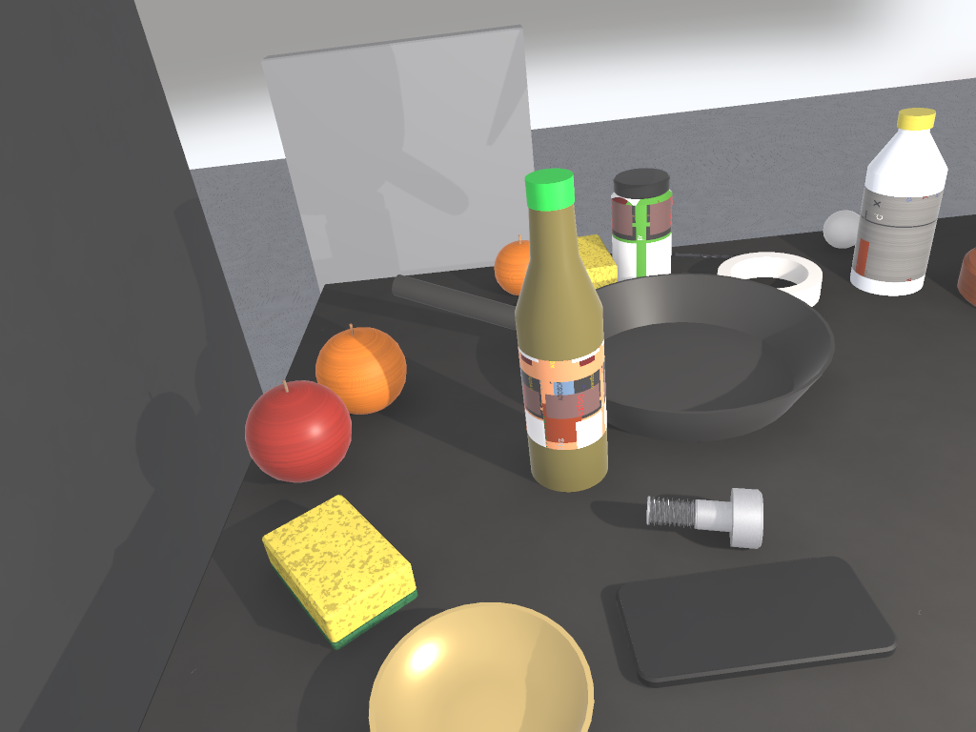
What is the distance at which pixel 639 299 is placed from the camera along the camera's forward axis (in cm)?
73.9

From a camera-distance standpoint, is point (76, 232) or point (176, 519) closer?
point (76, 232)

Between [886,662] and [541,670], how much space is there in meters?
0.189

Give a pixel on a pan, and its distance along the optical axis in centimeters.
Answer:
(686, 351), 69.1 centimeters

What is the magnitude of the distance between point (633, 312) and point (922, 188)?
0.935ft

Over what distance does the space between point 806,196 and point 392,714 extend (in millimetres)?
3457

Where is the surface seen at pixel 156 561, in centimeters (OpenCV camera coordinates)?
(-31.5, 18.6, 70.1)

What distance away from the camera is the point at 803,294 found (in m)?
0.727

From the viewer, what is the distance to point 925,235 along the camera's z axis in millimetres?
711

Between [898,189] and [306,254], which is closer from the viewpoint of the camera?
[898,189]

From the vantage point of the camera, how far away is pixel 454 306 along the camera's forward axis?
71.4 centimetres

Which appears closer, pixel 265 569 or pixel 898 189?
pixel 265 569

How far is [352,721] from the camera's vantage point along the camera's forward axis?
0.411 m

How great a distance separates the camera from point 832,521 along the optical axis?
0.496m

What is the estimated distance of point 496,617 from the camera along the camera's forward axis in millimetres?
435

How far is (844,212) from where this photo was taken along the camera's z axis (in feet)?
2.717

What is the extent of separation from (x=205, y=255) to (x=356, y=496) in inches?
17.78

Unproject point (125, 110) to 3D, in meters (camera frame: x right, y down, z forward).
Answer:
(-0.358, -0.252, 0.727)

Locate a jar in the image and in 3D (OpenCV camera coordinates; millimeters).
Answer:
(641, 223), at (160, -148, 765)
